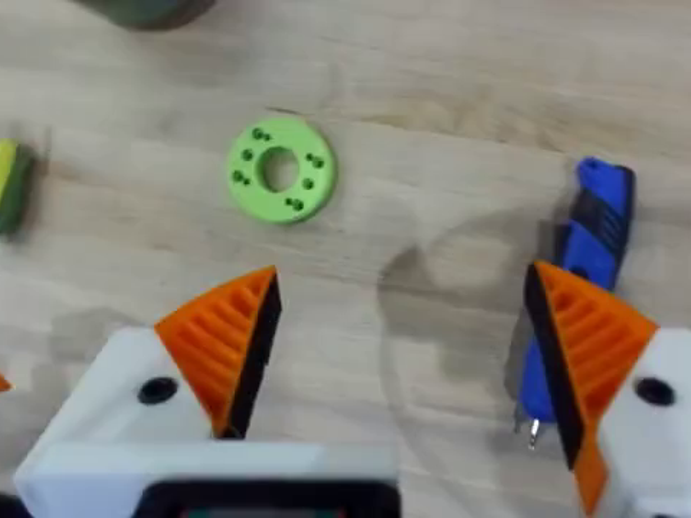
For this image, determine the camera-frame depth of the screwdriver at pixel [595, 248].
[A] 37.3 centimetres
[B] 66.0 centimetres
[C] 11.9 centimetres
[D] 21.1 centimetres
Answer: A
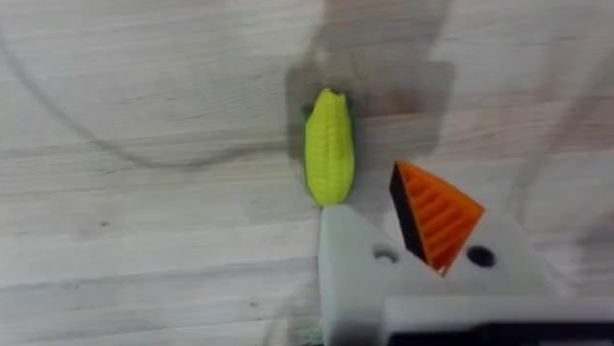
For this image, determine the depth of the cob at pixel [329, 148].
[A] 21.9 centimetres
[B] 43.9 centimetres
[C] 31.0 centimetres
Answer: A
